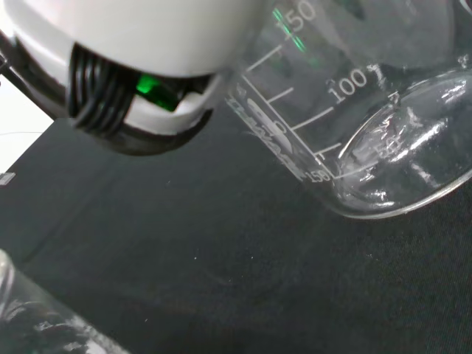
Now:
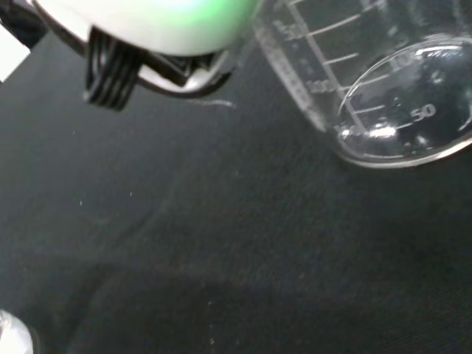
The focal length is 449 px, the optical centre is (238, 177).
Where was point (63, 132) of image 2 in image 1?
[155, 181]
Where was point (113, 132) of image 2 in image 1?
[217, 190]
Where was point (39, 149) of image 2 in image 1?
[131, 195]
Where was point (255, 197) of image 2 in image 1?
[399, 281]
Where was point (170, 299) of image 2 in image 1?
out of view
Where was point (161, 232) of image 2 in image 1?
[297, 302]
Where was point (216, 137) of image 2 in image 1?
[339, 213]
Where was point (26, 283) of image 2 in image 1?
[150, 334]
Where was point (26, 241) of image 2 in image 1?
[140, 290]
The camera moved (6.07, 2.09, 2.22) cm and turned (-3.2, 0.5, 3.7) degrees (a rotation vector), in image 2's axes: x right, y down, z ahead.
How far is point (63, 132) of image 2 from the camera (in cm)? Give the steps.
Match in image 1: (155, 181)
Lens distortion: small
With the camera's turn undone = (155, 181) rotated by (3.2, -0.5, -3.7) degrees = (151, 161)
Parallax in x = 151 - 63 = 88 px
Pixels from centre = 151 - 238 = -87 px
Depth = (focal length * move right - pixels from centre * move ahead) / parallax = (449 * 6.07 - (-87) * 2.22) / 88 = (2725.43 - (-193.14)) / 88 = 2918.57 / 88 = 33.2 cm
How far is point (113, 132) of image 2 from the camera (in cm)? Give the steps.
Match in image 1: (217, 190)
Lens distortion: small
With the camera's turn undone = (217, 190) rotated by (3.2, -0.5, -3.7) degrees = (213, 166)
Parallax in x = 213 - 113 = 100 px
Pixels from centre = 213 - 238 = -25 px
Depth = (focal length * move right - pixels from centre * move ahead) / parallax = (449 * 6.07 - (-25) * 2.22) / 100 = (2725.43 - (-55.5)) / 100 = 2780.93 / 100 = 27.8 cm
